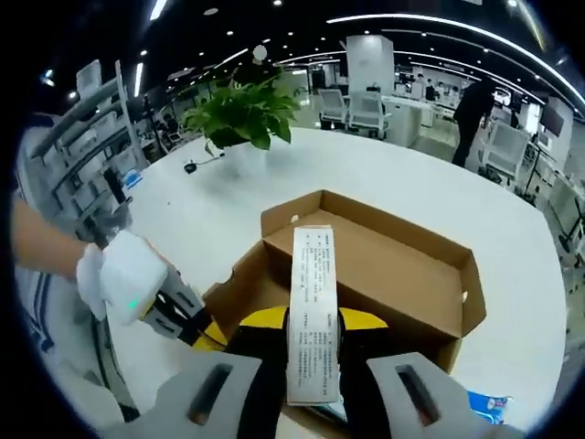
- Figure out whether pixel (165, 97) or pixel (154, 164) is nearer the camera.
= pixel (154, 164)
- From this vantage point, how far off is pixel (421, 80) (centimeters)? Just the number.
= 332.2
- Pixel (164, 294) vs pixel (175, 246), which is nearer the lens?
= pixel (164, 294)
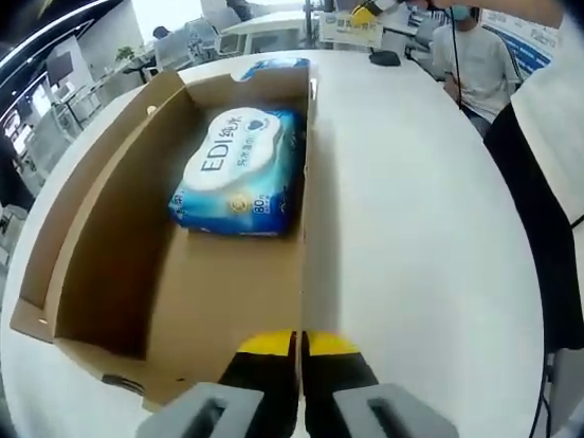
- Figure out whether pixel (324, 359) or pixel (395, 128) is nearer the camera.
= pixel (324, 359)
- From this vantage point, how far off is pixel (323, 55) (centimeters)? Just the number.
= 49.2
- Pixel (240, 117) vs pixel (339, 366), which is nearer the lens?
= pixel (339, 366)
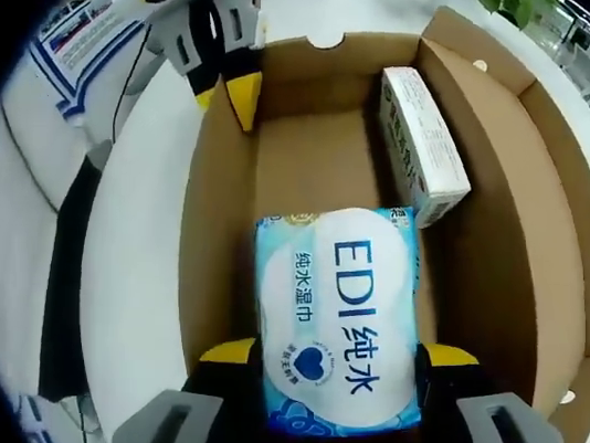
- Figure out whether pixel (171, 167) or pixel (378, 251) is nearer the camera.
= pixel (378, 251)
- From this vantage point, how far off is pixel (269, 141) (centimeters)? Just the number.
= 21.2
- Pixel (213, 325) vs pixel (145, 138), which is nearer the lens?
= pixel (213, 325)
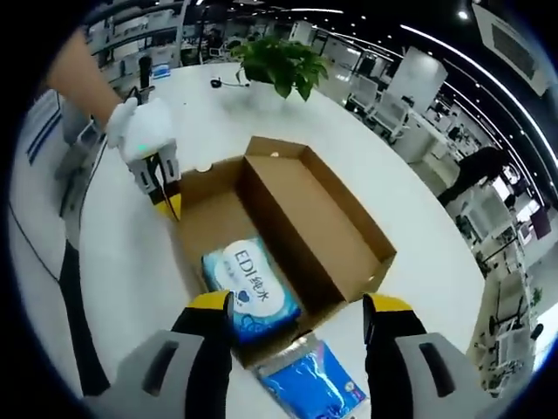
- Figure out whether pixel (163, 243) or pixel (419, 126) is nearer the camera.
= pixel (163, 243)
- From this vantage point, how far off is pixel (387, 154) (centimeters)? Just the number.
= 72.6
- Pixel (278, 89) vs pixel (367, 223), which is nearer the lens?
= pixel (367, 223)
